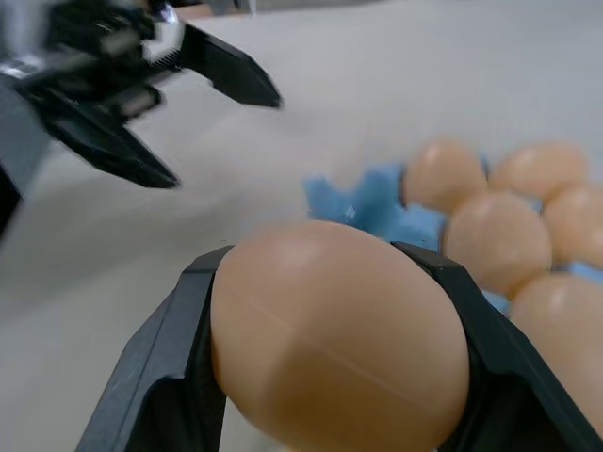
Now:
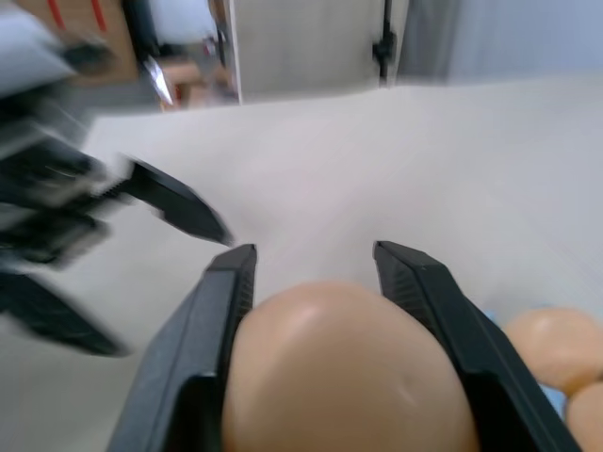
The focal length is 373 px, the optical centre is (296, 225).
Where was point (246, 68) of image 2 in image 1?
out of view
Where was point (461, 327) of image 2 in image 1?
on the gripper
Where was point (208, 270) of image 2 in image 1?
on the gripper
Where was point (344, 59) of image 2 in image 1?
out of view
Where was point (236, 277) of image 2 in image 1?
on the gripper
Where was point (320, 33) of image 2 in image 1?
out of view
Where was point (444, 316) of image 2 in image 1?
on the gripper
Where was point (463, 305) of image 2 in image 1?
on the gripper
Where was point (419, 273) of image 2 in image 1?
on the gripper
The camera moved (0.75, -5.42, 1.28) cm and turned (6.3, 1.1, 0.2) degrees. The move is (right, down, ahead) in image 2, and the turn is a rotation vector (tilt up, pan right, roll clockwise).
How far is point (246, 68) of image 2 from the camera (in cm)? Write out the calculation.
In image 1: out of view, so can't triangulate
Depth by eye ≈ 83.0 cm
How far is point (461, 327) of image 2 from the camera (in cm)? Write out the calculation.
In image 1: it moves with the camera, so can't triangulate
Depth by eye ≈ 6.5 cm
